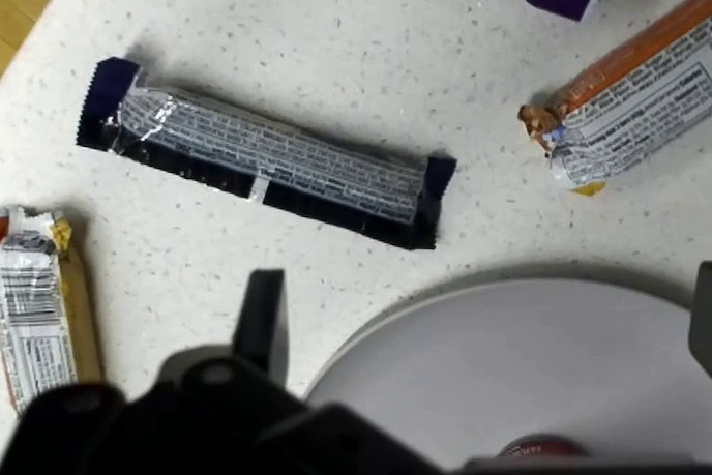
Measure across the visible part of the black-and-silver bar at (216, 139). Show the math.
Real size ≈ 16.0 cm
Edges: (85, 100), (440, 206)
Apparent size = √((440 − 85)² + (206 − 100)²) = 370 px
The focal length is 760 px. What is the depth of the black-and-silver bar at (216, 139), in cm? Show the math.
Distance from the camera = focal length × real size / apparent size = 760 × 16.0 / 370 = 32.9 cm
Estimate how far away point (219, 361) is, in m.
0.115
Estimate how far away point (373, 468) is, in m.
0.085
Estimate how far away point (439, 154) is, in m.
0.336
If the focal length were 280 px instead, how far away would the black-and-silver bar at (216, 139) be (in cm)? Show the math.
Distance from the camera = focal length × real size / apparent size = 280 × 16.0 / 370 = 12.1 cm
